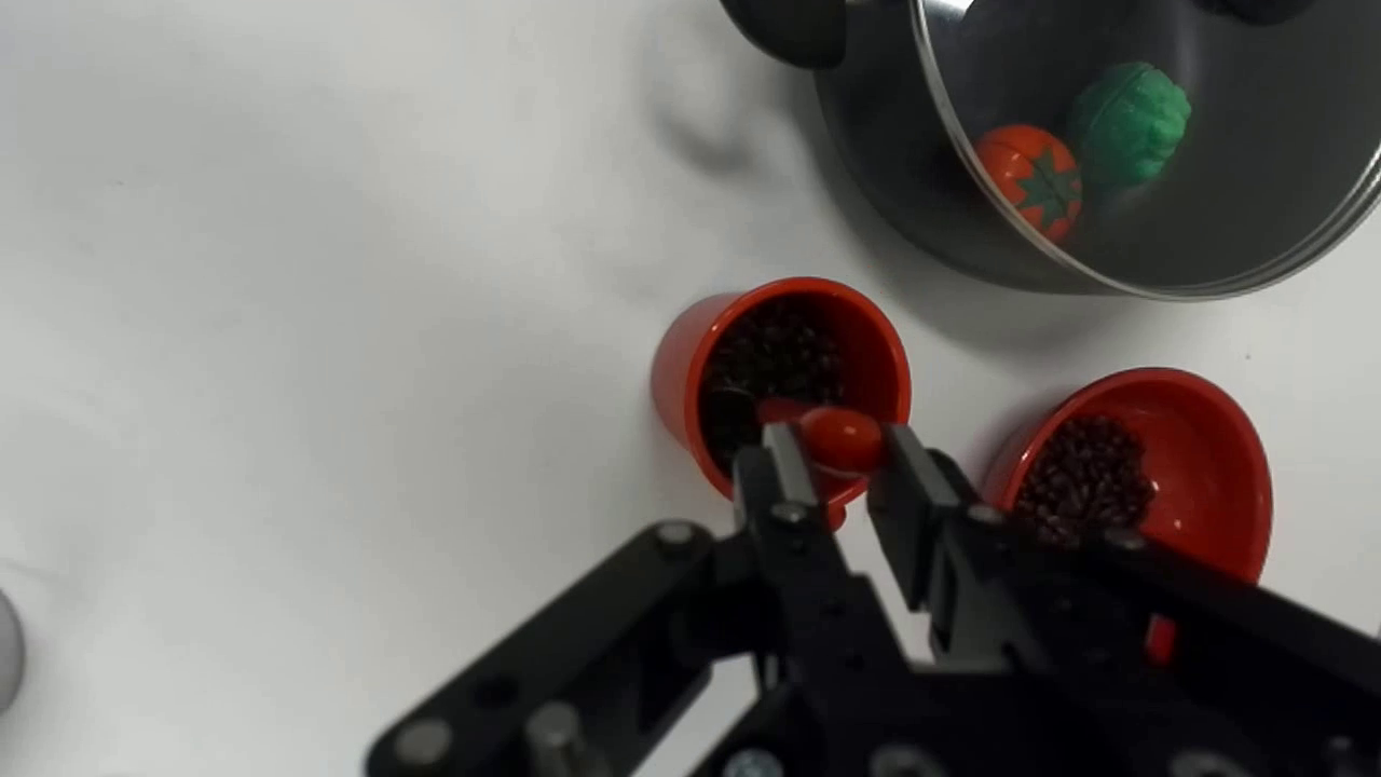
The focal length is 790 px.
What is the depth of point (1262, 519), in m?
0.418
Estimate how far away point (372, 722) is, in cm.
35.5
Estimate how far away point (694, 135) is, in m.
0.356
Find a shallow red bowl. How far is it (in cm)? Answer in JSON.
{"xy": [1205, 457], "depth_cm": 42.4}
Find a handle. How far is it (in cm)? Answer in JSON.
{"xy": [798, 39], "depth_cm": 25.5}
